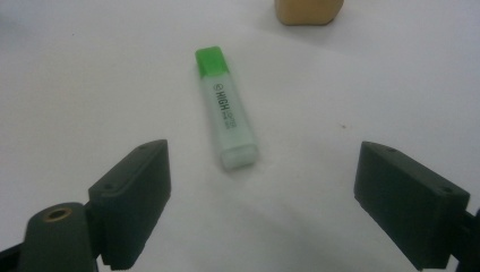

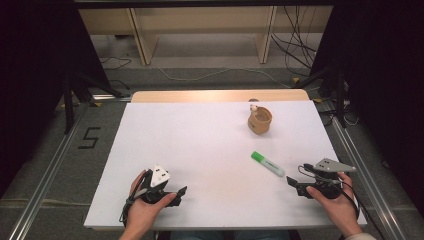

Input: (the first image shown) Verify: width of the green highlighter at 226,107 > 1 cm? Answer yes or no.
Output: yes
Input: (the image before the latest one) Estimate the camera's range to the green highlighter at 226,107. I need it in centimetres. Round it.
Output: 17 cm
